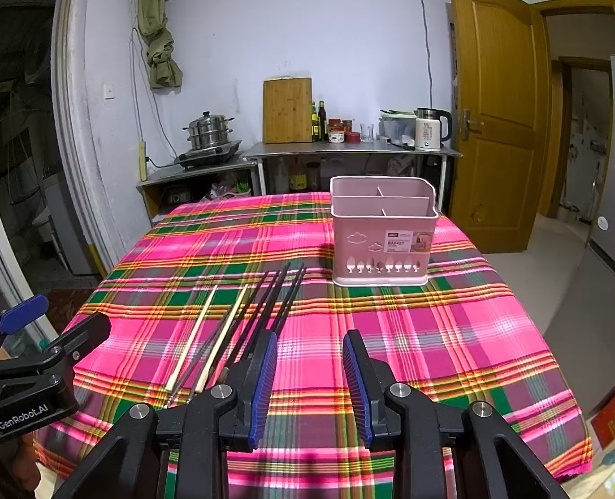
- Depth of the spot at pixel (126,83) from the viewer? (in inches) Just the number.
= 44.1
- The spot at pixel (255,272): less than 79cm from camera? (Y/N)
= Y
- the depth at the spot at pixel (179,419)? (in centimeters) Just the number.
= 6.4
